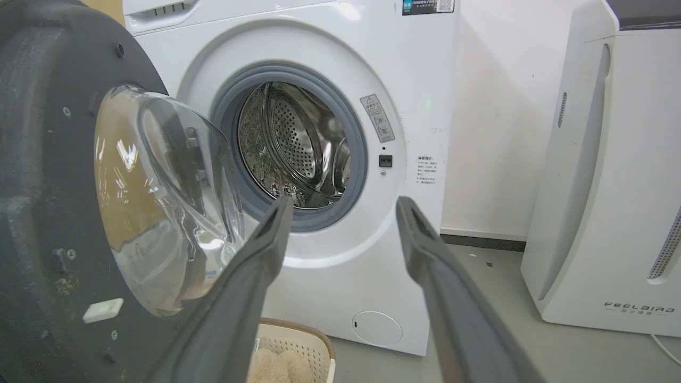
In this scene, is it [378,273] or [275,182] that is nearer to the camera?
[378,273]

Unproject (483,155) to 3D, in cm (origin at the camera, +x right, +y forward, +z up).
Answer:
(47.2, 85.6, 11.2)

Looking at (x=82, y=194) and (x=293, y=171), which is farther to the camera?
(x=293, y=171)

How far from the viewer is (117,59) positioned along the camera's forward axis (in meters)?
0.25

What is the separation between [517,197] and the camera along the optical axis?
0.87 m

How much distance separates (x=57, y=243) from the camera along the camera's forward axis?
0.506 ft

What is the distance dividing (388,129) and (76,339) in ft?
1.37

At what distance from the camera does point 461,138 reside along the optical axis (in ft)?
2.81

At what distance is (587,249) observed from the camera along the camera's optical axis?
540mm

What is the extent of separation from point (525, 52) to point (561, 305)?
68.1 cm

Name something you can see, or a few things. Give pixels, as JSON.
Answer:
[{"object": "glass bowl", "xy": [159, 202]}]

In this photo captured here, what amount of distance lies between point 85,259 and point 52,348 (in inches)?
2.18

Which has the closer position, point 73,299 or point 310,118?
point 73,299

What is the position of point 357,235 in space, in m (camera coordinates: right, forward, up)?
(0.035, 0.524, -0.093)

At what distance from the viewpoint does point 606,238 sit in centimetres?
51.5

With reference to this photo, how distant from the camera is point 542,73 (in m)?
0.73

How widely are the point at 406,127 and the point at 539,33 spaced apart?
0.64m

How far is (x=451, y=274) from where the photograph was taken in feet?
0.24
